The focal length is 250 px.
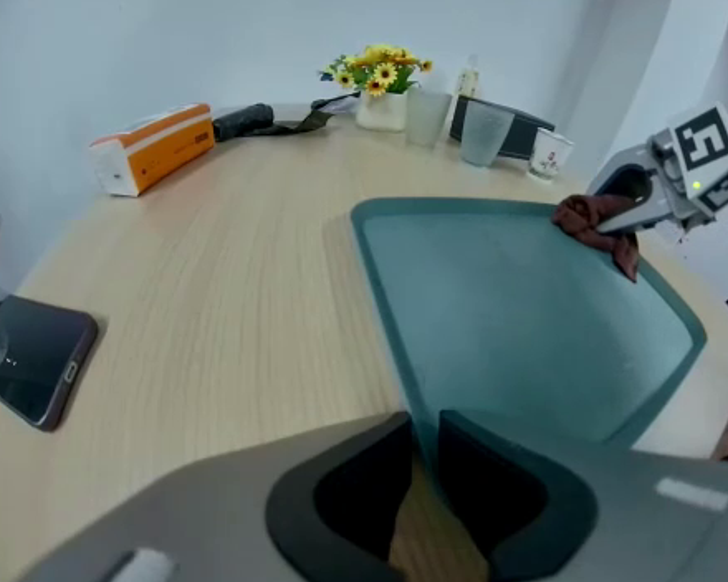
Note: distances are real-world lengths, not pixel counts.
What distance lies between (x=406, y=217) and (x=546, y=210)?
198 mm

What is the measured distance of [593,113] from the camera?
1.948 feet

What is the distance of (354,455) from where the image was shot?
6.7 centimetres

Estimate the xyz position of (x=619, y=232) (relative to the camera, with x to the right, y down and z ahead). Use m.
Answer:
(0.283, -0.072, 0.186)

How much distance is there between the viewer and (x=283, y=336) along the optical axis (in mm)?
137

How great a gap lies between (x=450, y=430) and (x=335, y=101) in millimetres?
710

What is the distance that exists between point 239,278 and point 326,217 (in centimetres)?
9.3

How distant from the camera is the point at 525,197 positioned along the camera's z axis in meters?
0.297

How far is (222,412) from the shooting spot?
108mm

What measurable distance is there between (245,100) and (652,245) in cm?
108.9

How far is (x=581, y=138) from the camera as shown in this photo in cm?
67.9

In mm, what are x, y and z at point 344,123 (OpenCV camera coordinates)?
(-54, -358, 489)

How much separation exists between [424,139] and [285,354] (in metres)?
0.422

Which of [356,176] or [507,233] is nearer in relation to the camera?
[507,233]

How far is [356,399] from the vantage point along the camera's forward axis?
11.3 centimetres

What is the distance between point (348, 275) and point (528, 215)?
0.235 metres

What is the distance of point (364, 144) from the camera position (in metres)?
0.383

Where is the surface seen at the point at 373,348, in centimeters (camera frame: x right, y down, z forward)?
(0.4, 3.1, 13.3)

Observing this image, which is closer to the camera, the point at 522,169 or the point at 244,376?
the point at 244,376

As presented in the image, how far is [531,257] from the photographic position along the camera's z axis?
0.629 ft

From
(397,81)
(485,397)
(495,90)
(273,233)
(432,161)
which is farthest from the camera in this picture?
(495,90)

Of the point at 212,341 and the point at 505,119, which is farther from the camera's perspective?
the point at 505,119

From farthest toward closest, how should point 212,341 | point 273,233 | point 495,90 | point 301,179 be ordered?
point 495,90
point 301,179
point 273,233
point 212,341
